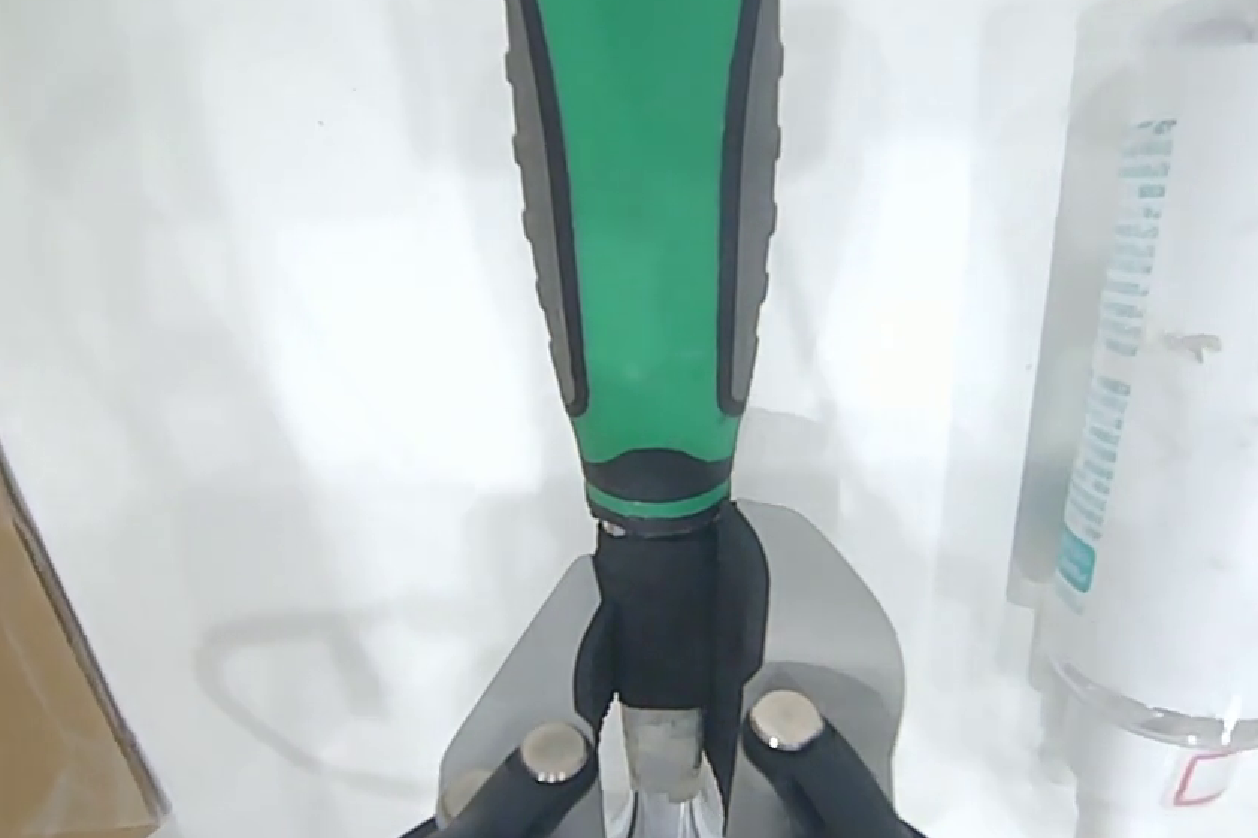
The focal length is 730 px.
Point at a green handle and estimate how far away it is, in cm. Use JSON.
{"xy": [644, 9], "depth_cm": 6.2}
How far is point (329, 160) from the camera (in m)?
0.12
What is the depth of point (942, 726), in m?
0.16
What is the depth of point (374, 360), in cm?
13.8
